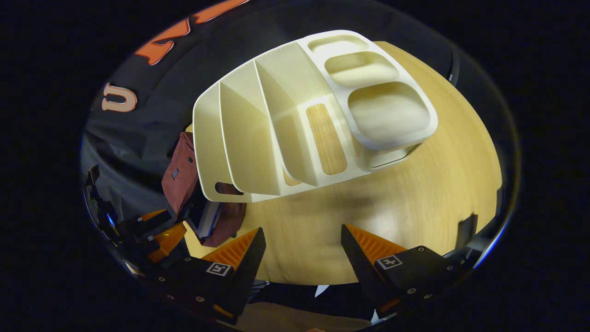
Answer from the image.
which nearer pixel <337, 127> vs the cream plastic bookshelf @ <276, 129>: cream plastic bookshelf @ <276, 129>
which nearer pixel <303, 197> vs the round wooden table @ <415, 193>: round wooden table @ <415, 193>
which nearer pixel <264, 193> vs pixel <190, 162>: pixel <264, 193>
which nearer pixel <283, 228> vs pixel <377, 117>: pixel <377, 117>
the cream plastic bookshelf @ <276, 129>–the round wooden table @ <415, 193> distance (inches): 10.0
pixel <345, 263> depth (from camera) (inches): 8.7
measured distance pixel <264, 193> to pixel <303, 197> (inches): 3.0
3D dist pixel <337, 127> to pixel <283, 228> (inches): 10.4
